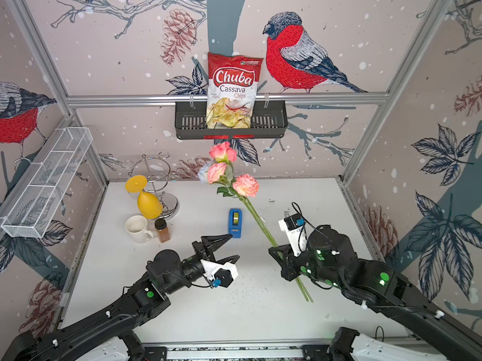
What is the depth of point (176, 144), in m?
1.136
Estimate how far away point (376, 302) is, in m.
0.443
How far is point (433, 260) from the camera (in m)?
0.777
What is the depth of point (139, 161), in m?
0.969
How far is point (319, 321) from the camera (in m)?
0.828
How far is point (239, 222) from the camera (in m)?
1.020
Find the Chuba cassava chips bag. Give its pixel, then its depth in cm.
(231, 95), 86.3 cm
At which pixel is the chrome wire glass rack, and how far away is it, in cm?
(155, 167), 122.5 cm
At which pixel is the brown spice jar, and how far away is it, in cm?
(160, 224), 94.8 cm
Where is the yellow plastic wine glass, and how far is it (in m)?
(149, 205), 0.921 m
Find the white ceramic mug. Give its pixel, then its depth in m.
(136, 226), 0.991 m
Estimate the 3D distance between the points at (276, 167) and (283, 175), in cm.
7.2
